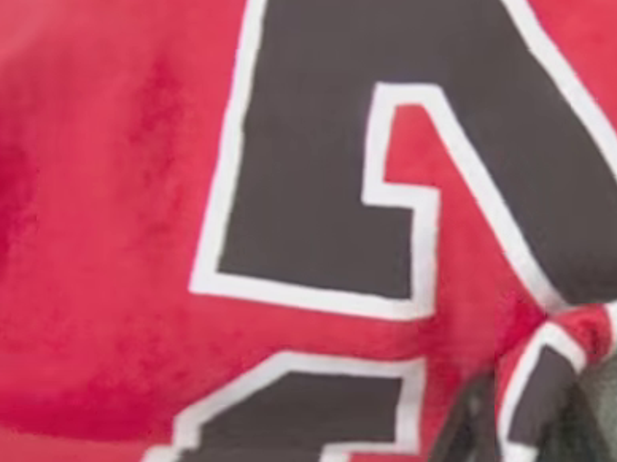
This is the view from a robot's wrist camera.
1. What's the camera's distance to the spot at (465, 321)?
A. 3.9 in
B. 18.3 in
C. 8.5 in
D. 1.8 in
A
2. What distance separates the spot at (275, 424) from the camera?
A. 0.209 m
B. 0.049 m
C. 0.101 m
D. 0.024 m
C
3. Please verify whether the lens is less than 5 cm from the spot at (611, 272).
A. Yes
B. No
B
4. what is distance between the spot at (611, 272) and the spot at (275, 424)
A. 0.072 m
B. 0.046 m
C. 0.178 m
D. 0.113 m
B
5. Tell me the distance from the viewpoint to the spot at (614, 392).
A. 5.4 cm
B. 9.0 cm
B
